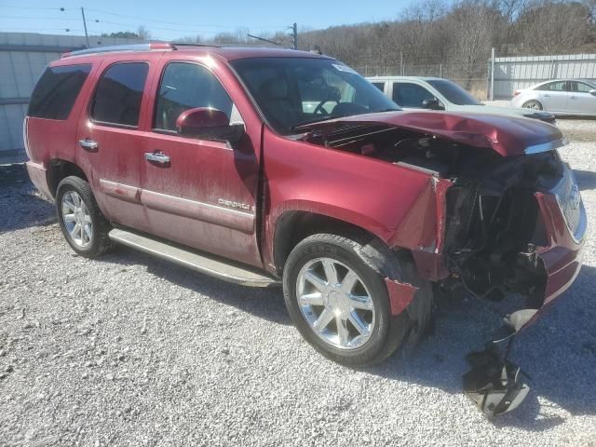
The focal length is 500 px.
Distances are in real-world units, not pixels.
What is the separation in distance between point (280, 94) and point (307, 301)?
1517 mm

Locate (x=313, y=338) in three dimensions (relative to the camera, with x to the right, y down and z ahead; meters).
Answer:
(0.10, 0.75, 3.25)

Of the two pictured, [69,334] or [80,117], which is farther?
[80,117]

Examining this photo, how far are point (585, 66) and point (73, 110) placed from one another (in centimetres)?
2787

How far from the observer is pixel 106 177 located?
4.41m

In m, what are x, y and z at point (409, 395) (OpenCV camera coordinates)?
(0.64, 0.99, 2.87)

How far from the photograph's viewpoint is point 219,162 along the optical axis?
3.44 m

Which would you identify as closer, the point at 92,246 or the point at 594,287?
the point at 594,287

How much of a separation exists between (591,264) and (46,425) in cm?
449

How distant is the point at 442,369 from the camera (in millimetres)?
3090

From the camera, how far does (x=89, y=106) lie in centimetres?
455

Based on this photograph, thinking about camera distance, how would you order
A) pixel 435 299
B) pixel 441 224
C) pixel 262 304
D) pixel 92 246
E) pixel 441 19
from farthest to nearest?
pixel 441 19 → pixel 92 246 → pixel 262 304 → pixel 435 299 → pixel 441 224

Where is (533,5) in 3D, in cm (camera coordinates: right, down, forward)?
(2358, -2190, 4984)

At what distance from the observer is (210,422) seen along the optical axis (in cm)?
268

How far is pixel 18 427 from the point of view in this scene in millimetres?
2682

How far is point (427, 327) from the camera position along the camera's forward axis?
314 centimetres

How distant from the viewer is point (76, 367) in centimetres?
321

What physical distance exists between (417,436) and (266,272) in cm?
153

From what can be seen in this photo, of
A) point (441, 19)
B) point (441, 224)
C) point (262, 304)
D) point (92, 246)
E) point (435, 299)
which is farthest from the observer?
point (441, 19)

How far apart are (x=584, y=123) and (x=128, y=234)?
56.9ft

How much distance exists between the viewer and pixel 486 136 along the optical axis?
2.58 m

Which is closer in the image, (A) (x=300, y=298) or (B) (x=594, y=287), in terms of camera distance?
(A) (x=300, y=298)

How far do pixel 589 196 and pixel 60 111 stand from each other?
22.1ft
